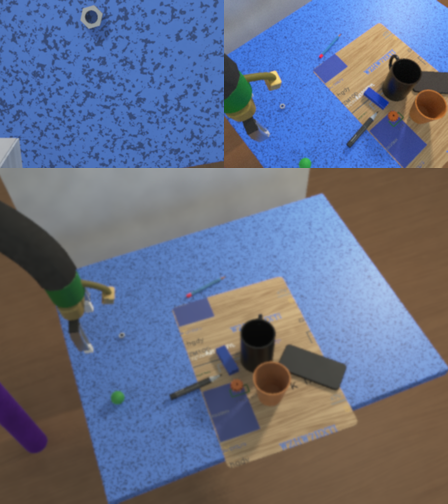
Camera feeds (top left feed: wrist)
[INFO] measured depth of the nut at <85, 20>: 0.16m.
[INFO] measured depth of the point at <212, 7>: 0.16m.
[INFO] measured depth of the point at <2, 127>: 0.19m.
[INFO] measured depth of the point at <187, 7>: 0.16m.
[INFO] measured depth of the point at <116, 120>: 0.19m.
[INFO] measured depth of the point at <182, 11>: 0.17m.
